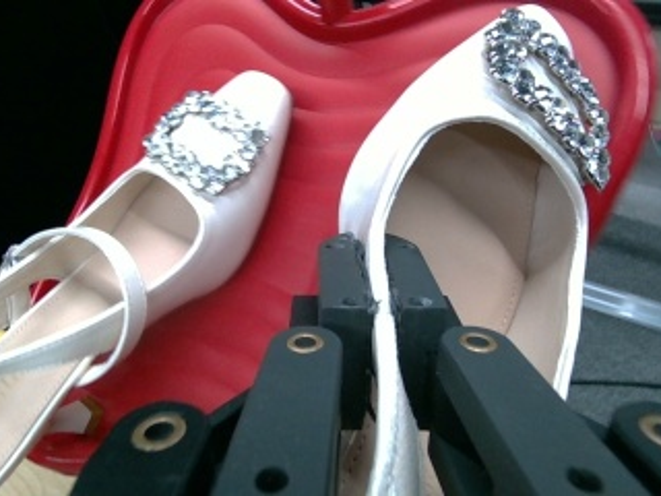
[request] How far is the point at (471, 91) from where the picture was taken in centimeters? Format: JSON
[reply] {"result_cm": 11.9}
[request] Is the camera closer to the white buckled shoe near (498, 174) than to the red shelf near (304, 125)? Format: JSON
[reply] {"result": true}
[request] depth of the point at (434, 300)
In centimeters, please. Format: JSON
[reply] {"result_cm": 8.5}
[request] In terms of depth, which comes first from the camera: the point at (554, 184) or the point at (176, 226)? Format: JSON
[reply] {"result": "point at (554, 184)"}
[request] Looking at this photo, what's the depth of the point at (271, 25) in centimeters? Format: JSON
[reply] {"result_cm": 24.1}
[request] I need the actual distance from the point at (426, 54) to the point at (271, 25), not the on-screen one. In centimeters, please. Format: JSON
[reply] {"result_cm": 8.9}
